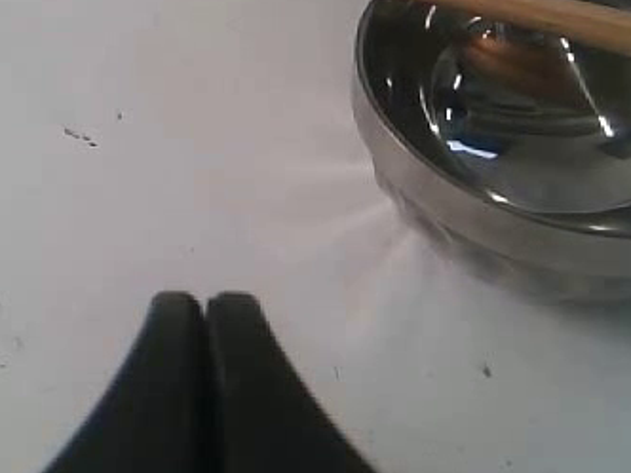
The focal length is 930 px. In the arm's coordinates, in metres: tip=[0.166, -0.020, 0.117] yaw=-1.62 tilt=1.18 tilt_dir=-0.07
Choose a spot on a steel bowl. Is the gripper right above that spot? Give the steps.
Steel bowl: pixel (574, 118)
Where the gripper would land: below the picture
Error right in the picture ~ 0.114 m
Error up in the picture ~ 0.133 m
Picture right, in the arm's axes = (cos(yaw), sin(yaw)) = (cos(-1.62), sin(-1.62)) = (-0.049, -0.999)
Picture up, in the arm's axes = (-sin(yaw), cos(yaw)) = (0.999, -0.049)
Move = error right * picture right + error up * picture up = 0.114 * (-0.049, -0.999) + 0.133 * (0.999, -0.049) = (0.127, -0.120) m
Target = tip + move = (0.166, -0.020) + (0.127, -0.120) = (0.293, -0.140) m
Distance to move = sqrt(0.127**2 + (-0.120)**2) = 0.175 m
Lined up (within 0.02 m)? 0.175 >= 0.02, so no
